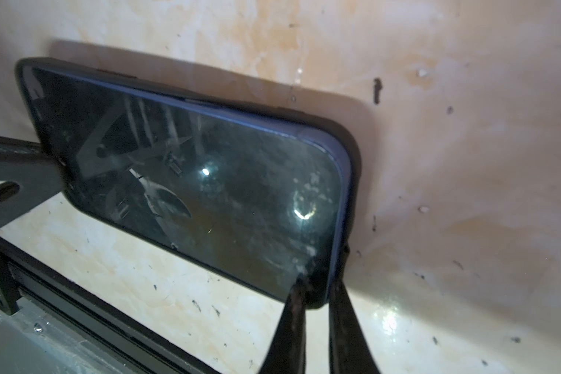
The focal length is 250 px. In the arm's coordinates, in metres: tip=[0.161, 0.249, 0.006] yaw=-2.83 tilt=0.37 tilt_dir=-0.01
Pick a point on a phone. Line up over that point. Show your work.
Phone: pixel (229, 182)
Spot straight below the gripper: (312, 294)
Gap right in the picture ≈ -0.030 m
Gap up in the picture ≈ 0.041 m
Picture right, in the arm's axes = (cos(yaw), sin(yaw)) = (cos(-2.83), sin(-2.83)) = (-0.952, -0.307)
Picture up, in the arm's axes = (-sin(yaw), cos(yaw)) = (0.307, -0.952)
Move = gap right × picture right + gap up × picture up = -0.030 × (-0.952, -0.307) + 0.041 × (0.307, -0.952) = (0.041, -0.030) m
Goal = tip + move = (0.161, 0.249) + (0.041, -0.030) = (0.202, 0.219) m
Length of the move = √(0.041² + (-0.030)²) = 0.051 m
Lined up before the move (within 0.02 m)? 0.051 ≥ 0.02, so no
